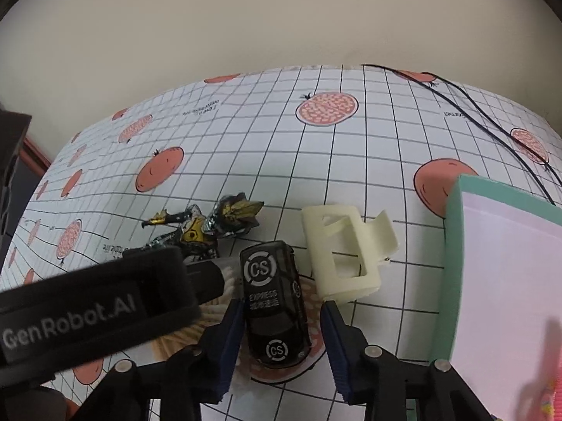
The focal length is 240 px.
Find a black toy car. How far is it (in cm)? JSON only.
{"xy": [274, 307], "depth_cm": 11.3}
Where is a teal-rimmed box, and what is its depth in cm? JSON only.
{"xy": [454, 265], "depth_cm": 10.3}
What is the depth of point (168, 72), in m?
0.359
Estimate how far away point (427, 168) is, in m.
0.157
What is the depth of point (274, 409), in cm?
11.1
